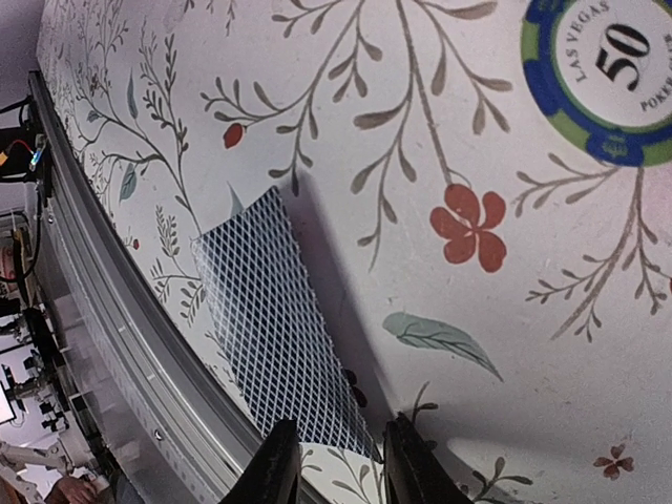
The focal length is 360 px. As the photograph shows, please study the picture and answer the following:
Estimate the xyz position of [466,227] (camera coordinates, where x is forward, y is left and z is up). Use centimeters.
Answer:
(7.1, -2.7, 0.5)

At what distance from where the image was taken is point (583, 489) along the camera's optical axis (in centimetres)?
6.2

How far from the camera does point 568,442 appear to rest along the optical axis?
0.210 ft

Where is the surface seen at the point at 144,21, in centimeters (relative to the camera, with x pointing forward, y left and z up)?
(13.2, 9.4, 11.2)

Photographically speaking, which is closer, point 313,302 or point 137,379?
point 313,302

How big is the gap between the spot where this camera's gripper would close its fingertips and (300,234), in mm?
58

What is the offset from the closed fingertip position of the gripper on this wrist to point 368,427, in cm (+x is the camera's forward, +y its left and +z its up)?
(0.7, -0.8, -0.2)

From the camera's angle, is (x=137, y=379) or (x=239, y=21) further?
(x=137, y=379)

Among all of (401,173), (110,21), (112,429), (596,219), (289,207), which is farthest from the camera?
(112,429)

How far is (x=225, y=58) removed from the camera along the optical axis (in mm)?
103

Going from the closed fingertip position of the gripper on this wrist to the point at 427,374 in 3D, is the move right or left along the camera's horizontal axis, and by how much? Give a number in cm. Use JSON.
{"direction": "right", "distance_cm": 2.1}

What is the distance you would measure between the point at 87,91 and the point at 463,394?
10.99 inches

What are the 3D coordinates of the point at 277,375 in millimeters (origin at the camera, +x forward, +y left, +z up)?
(92, 16, -34)

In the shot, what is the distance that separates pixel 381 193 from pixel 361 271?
0.020m

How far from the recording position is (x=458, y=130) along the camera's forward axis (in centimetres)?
6.8

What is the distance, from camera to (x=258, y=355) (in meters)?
0.091

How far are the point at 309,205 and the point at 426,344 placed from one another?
0.154 ft

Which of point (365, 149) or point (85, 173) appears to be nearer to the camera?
point (365, 149)

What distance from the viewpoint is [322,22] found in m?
0.080

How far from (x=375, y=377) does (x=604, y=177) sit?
75mm

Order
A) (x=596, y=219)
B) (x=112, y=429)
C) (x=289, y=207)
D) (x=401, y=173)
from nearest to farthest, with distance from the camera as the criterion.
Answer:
(x=596, y=219)
(x=401, y=173)
(x=289, y=207)
(x=112, y=429)

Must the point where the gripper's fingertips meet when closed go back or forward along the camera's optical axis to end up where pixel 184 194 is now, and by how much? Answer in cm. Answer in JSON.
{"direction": "forward", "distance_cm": 3.8}

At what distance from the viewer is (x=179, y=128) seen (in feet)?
0.413

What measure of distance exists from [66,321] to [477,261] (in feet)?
1.749

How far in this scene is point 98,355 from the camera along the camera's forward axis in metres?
0.296

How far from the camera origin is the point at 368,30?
0.073 meters

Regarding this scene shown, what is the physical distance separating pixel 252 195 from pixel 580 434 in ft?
0.365
